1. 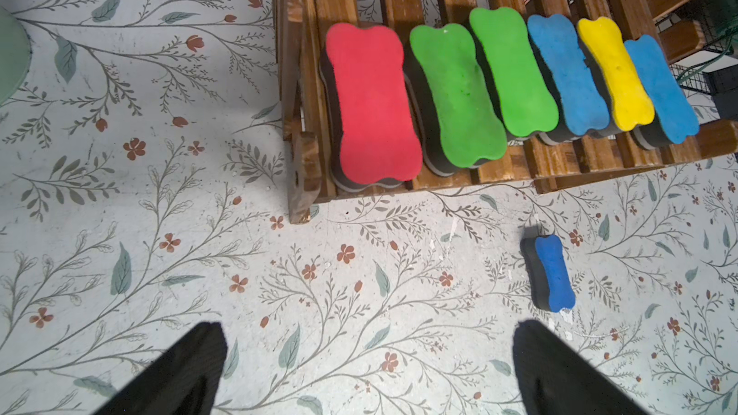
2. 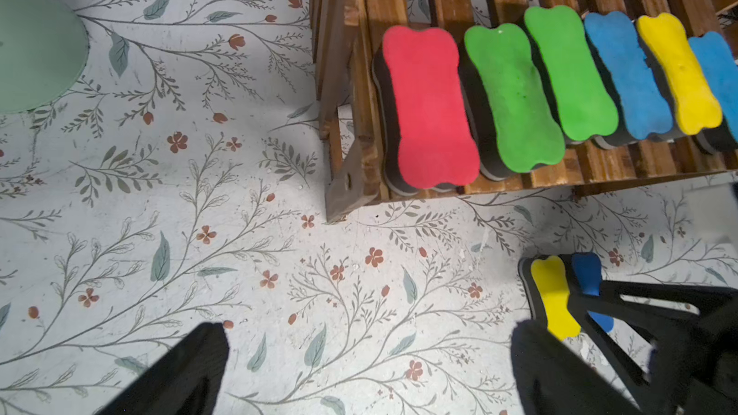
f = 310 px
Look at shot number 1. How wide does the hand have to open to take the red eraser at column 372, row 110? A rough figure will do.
Around 36 mm

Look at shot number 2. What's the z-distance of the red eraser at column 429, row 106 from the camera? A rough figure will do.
Around 131 mm

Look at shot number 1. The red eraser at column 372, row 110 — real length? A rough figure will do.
Around 67 mm

